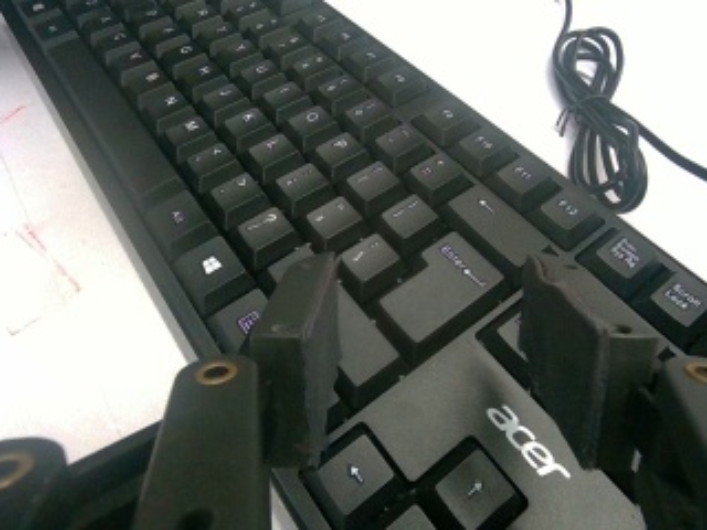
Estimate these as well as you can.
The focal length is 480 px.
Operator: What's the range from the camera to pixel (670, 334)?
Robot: 12 cm
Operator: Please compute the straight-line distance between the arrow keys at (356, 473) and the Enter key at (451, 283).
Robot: 6 cm
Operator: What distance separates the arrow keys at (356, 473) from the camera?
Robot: 11 cm
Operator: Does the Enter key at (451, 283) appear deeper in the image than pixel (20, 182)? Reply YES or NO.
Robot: NO
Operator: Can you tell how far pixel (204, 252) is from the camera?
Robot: 15 cm
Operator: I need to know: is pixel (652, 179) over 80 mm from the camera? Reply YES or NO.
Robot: YES
